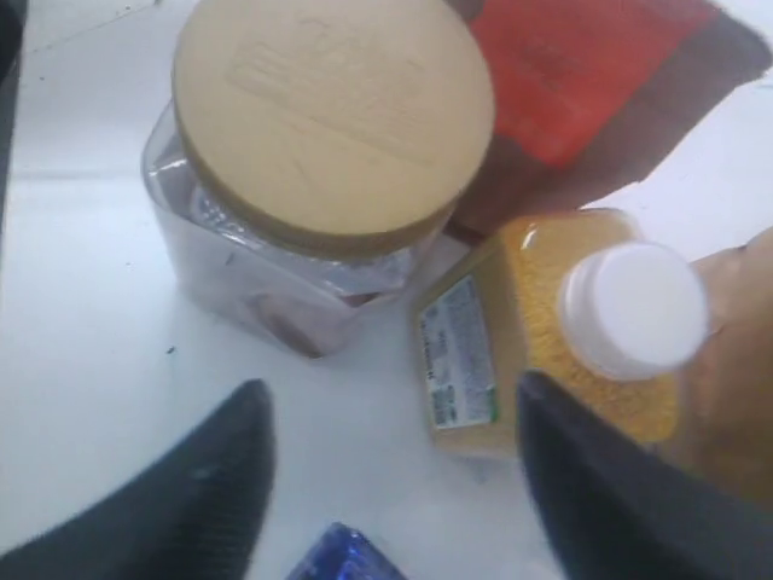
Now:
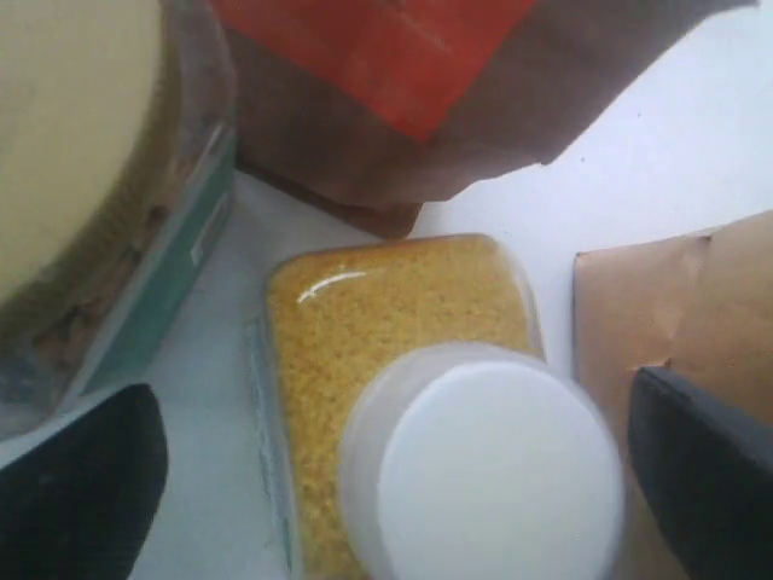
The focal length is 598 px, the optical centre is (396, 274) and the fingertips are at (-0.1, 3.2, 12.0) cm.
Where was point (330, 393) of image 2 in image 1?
[542, 284]
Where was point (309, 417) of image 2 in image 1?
[532, 296]
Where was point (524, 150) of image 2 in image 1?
[625, 173]
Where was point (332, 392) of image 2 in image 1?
[543, 283]
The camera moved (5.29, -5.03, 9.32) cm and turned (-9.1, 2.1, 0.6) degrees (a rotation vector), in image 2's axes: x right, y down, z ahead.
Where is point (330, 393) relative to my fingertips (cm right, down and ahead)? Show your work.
In image 1: (542, 284)
Lens distortion: small
Corrected for the turn = (542, 284) rotated by (9.1, -2.1, -0.6) degrees = (520, 187)
Shift in y = 187 - 393 = -206 px
Pixels from centre = 187 - 274 = -87 px
Depth = (focal length * move down - pixels from centre * move ahead) / shift = (598 * (-5.03) - (-87) * 9.32) / (-206) = (-3007.94 - (-810.84)) / (-206) = -2197.1 / (-206) = 10.7 cm
Right of the camera = (x - centre x) * depth / focal length = (330 - 396) * 10.7 / 598 = -1.2 cm
Down from the camera = (y - centre y) * depth / focal length = (393 - 274) * 10.7 / 598 = 2.1 cm
Offset = (right, down, depth) - fingertips = (-1.2, 2.1, 10.7) - (-0.1, 3.2, 12.0) = (-1.1, -1.1, -1.3) cm
Between the fingers? maybe
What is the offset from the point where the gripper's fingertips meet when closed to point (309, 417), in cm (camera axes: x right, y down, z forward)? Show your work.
In image 1: (532, 296)
Lens distortion: small
Corrected for the turn = (532, 296) rotated by (9.1, -2.1, -0.6) degrees = (510, 200)
Shift in y = 200 - 417 = -217 px
Pixels from centre = 200 - 274 = -74 px
Depth = (focal length * move down - pixels from centre * move ahead) / shift = (598 * (-5.03) - (-74) * 9.32) / (-217) = (-3007.94 - (-689.68)) / (-217) = -2318.26 / (-217) = 10.7 cm
Right of the camera = (x - centre x) * depth / focal length = (309 - 396) * 10.7 / 598 = -1.6 cm
Down from the camera = (y - centre y) * depth / focal length = (417 - 274) * 10.7 / 598 = 2.6 cm
Offset = (right, down, depth) - fingertips = (-1.6, 2.6, 10.7) - (-0.1, 3.2, 12.0) = (-1.5, -0.6, -1.3) cm
Between the fingers? maybe
